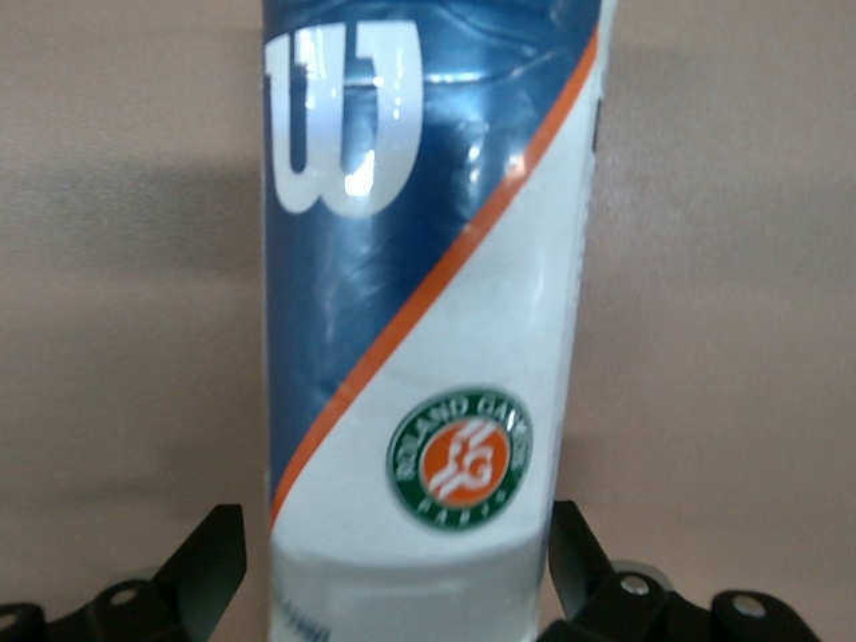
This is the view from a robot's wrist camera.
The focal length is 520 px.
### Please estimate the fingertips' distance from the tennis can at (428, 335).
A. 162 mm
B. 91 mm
B

